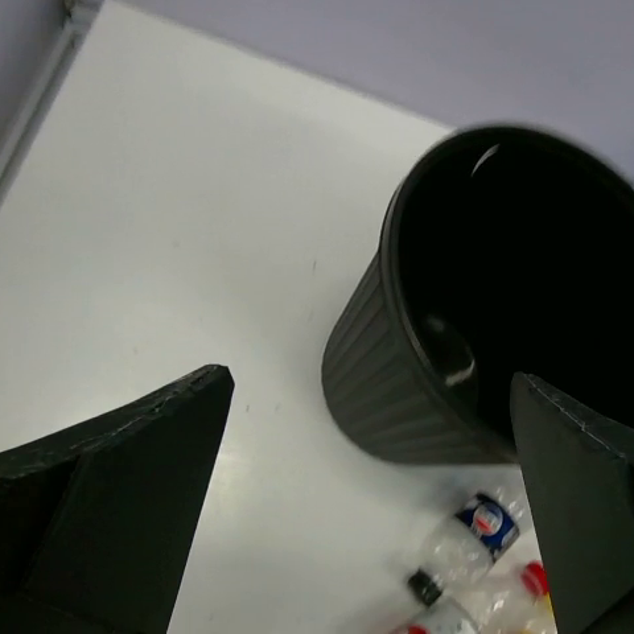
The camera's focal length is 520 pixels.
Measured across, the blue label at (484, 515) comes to 53 millimeters.
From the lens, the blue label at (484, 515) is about 488 millimeters away.
